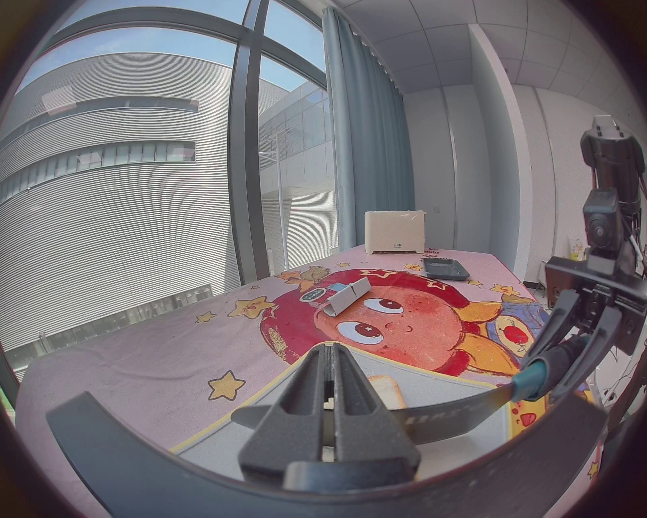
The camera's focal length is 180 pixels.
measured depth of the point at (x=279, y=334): 0.22 m
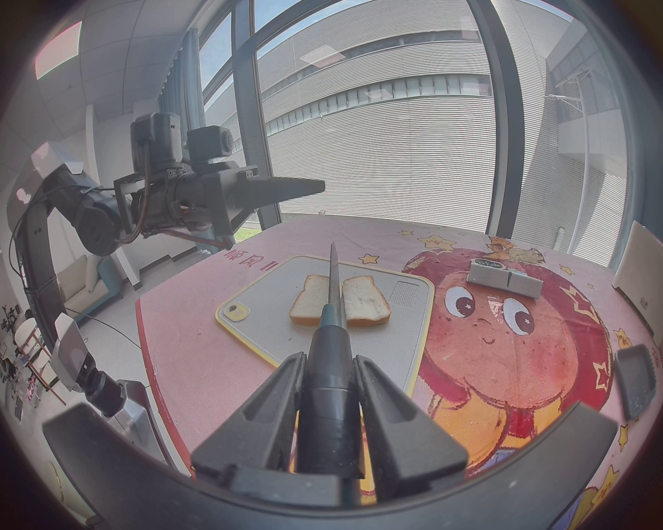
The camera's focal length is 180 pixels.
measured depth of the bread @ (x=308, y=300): 0.21 m
